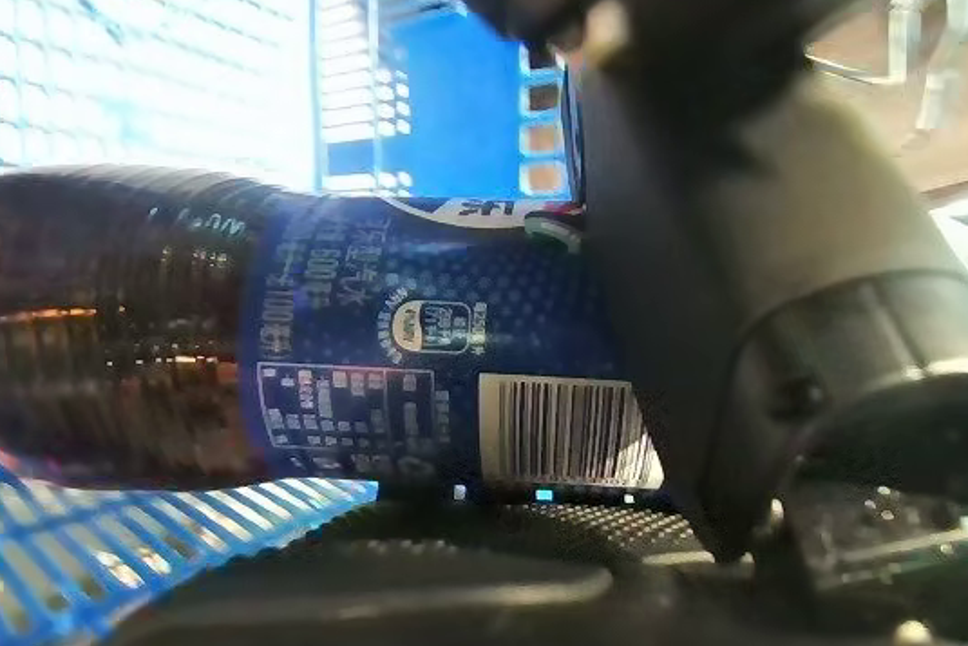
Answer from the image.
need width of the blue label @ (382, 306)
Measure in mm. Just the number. 49
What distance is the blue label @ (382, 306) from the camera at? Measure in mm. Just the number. 73
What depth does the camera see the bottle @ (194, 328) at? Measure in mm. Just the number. 74
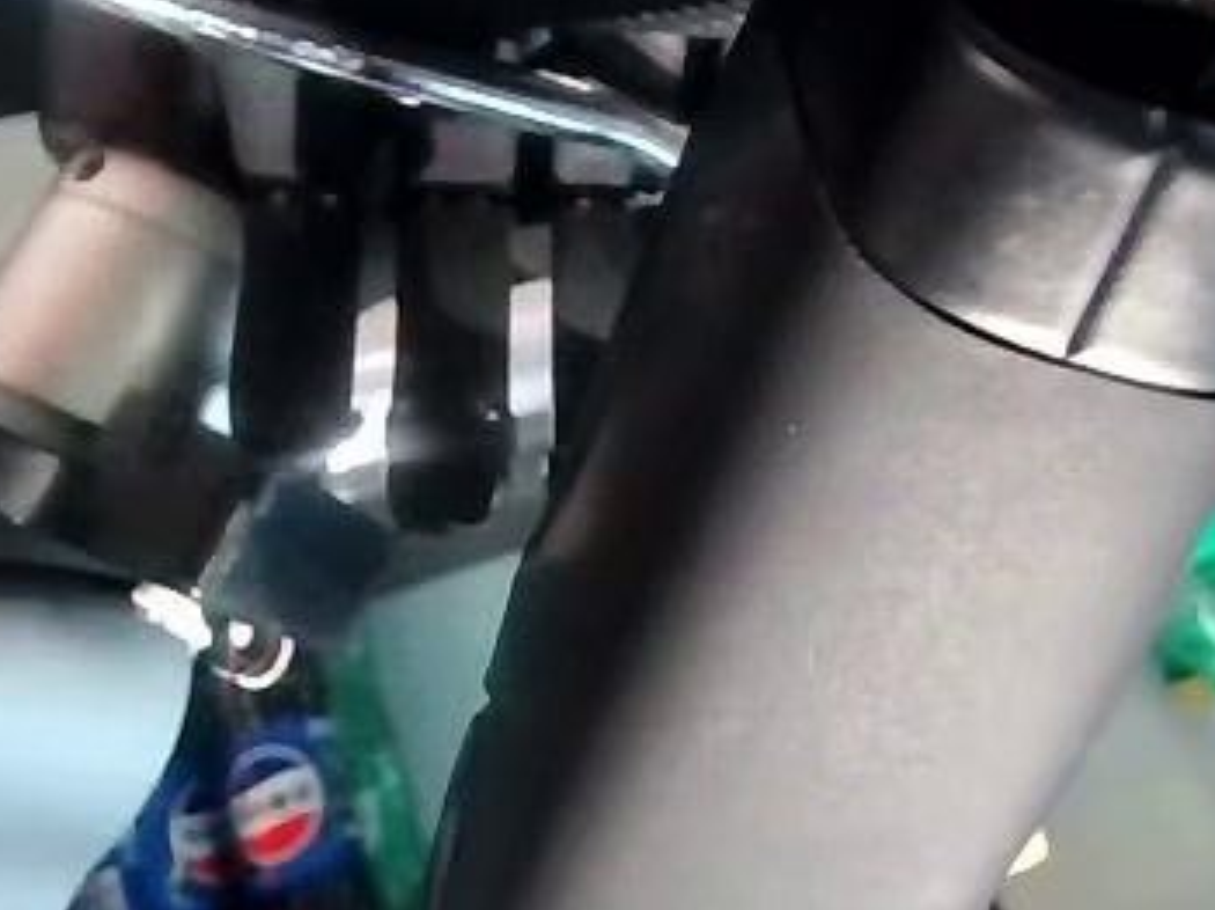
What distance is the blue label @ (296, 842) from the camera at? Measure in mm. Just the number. 507
